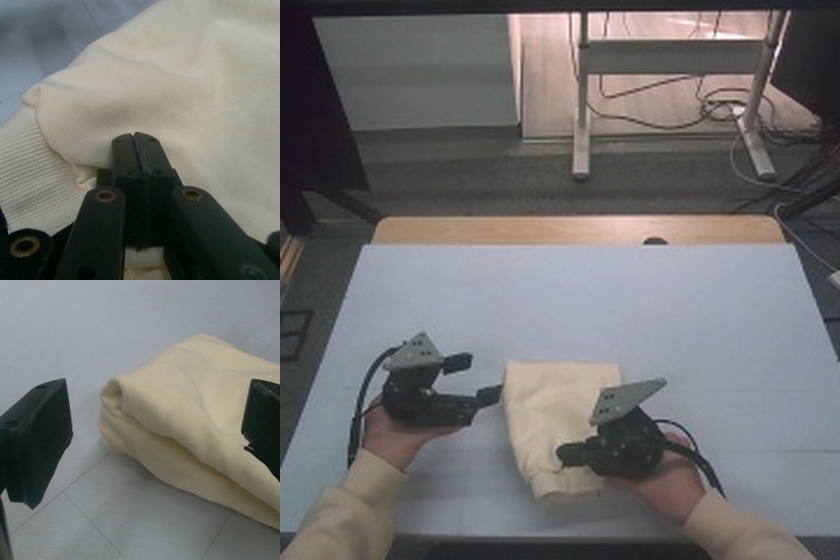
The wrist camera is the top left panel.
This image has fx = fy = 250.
Which sits closer to the camera, the point at (78, 161) or the point at (217, 215), in this frame?
It's the point at (217, 215).
How do the point at (188, 108) and the ribbed hem @ (20, 169) compare, which is closer to the camera?
It looks like the ribbed hem @ (20, 169) is nearer.
i need the depth for the point at (100, 156)
Looks like 12 centimetres.
